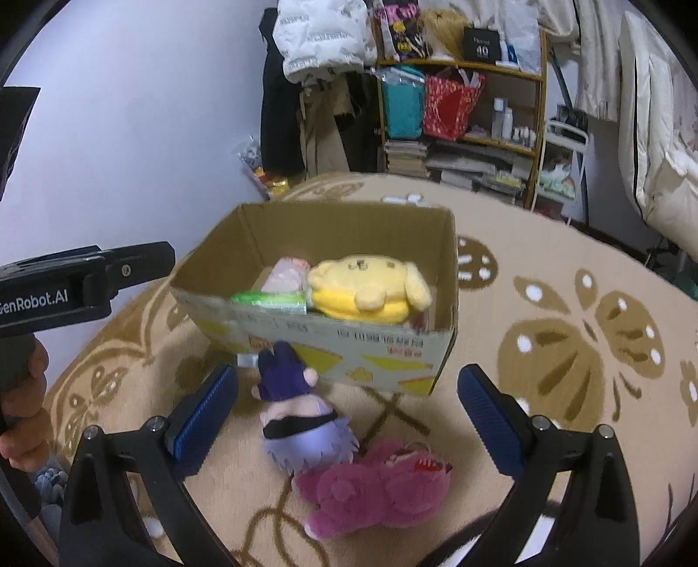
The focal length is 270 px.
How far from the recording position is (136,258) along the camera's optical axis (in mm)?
89

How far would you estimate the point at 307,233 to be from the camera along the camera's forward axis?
11.82 inches

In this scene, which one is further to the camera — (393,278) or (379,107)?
(379,107)

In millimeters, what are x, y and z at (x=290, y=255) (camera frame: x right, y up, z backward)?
(-73, 43, -332)

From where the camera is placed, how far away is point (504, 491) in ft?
0.480

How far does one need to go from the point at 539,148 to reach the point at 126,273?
115.0cm

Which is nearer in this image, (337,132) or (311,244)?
(311,244)

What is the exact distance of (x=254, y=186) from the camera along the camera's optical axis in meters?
1.250

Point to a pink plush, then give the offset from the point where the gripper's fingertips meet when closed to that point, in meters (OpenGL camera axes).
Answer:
(375, 489), offset (0.017, -0.097, -0.014)

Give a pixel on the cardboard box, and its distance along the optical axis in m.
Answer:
(349, 345), 0.182 m

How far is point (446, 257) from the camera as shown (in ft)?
0.772

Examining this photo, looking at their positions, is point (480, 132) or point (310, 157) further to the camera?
point (310, 157)

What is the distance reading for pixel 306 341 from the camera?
0.630 ft

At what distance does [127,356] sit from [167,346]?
96mm

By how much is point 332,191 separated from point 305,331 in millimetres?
446

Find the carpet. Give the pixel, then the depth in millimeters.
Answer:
(545, 271), 310 millimeters

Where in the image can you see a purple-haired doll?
[301, 419]

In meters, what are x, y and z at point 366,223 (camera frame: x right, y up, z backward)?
(0.019, 0.068, -0.271)

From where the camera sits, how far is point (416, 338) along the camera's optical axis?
0.511ft

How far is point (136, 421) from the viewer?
20.6 cm

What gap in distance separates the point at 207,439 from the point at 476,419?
0.315 ft
